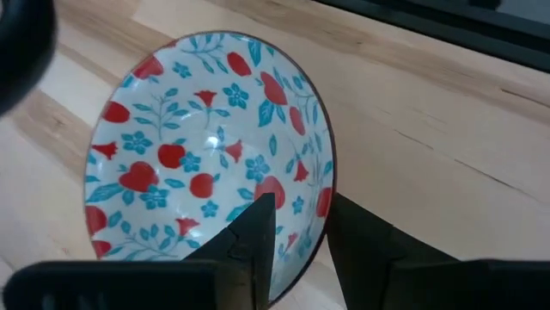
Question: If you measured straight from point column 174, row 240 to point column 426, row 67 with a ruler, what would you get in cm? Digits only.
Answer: 15.6

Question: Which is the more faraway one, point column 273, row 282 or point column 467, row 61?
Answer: point column 467, row 61

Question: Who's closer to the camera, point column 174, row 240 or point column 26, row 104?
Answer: point column 174, row 240

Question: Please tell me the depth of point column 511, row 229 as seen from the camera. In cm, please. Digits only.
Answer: 12.0

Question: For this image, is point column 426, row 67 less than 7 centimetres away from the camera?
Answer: No.

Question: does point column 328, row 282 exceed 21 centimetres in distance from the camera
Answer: No.

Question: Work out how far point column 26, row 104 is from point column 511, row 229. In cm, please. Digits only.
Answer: 35.3

